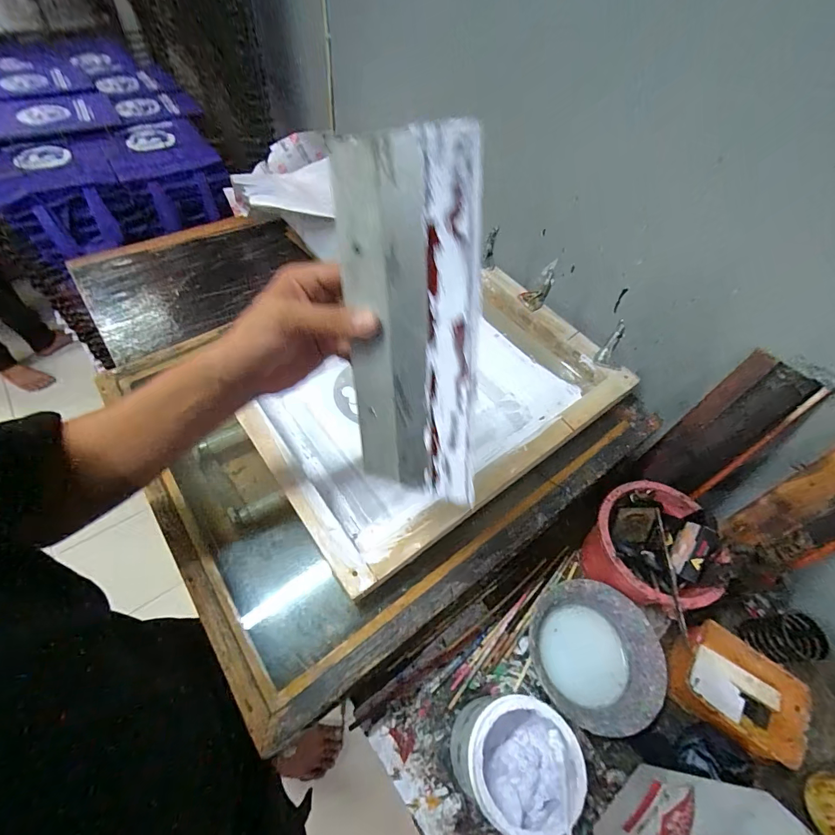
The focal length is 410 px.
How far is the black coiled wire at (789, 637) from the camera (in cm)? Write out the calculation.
Edge pixels: (744, 642), (825, 633)
Actual span ≈ 10.3 cm
Span in the image = sqrt((825 - 744)^2 + (642 - 633)^2) = 81 px
Depth = focal length * actual span / span in the image = 410 * 10.3 / 81 = 52.1 cm
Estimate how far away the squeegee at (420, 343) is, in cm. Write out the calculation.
Edge pixels: (405, 126), (405, 487)
Actual span ≈ 25.3 cm
Span in the image = 487 - 126 = 361 px
Depth = focal length * actual span / span in the image = 410 * 25.3 / 361 = 28.7 cm
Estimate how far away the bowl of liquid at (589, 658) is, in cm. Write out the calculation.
Edge pixels: (596, 580), (596, 735)
Actual span ≈ 19.4 cm
Span in the image = 735 - 580 = 155 px
Depth = focal length * actual span / span in the image = 410 * 19.4 / 155 = 51.3 cm
